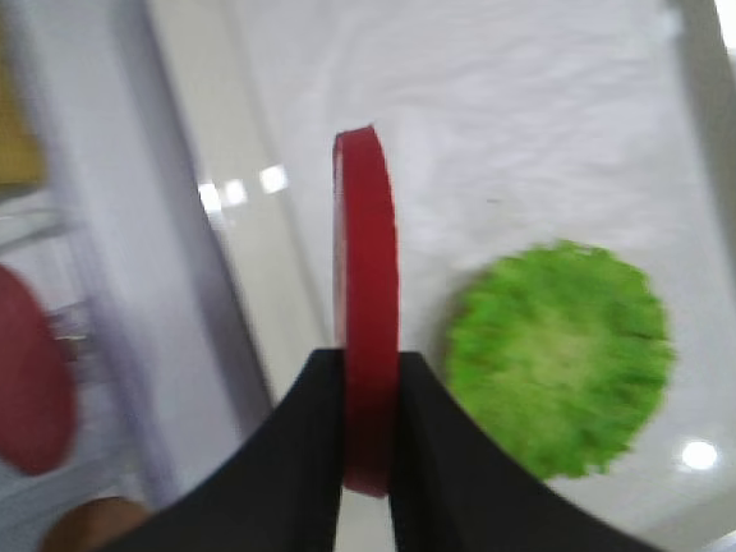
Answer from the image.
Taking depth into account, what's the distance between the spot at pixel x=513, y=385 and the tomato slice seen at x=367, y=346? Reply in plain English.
I get 20.8 centimetres.
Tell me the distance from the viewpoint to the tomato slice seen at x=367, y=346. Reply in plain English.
About 10.2 centimetres.
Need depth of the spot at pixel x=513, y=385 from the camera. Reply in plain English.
The depth is 29.4 centimetres.
